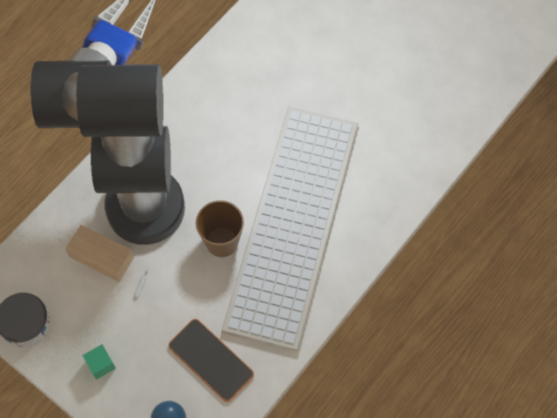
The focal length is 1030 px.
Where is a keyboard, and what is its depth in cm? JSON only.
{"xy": [291, 230], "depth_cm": 176.3}
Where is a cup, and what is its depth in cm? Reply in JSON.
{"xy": [220, 227], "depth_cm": 177.7}
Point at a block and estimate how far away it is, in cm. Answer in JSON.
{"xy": [99, 252], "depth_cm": 171.9}
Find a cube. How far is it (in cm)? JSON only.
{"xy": [98, 361], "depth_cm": 165.1}
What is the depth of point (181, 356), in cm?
168.5
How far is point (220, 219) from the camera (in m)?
1.754
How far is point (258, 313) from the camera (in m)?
1.708
